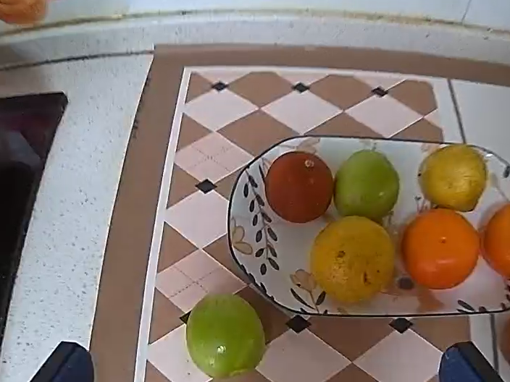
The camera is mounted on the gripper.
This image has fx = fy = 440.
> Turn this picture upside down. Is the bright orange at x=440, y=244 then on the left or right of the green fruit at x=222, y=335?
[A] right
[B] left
[B] left
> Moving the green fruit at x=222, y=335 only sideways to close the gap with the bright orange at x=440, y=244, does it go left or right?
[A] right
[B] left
[A] right
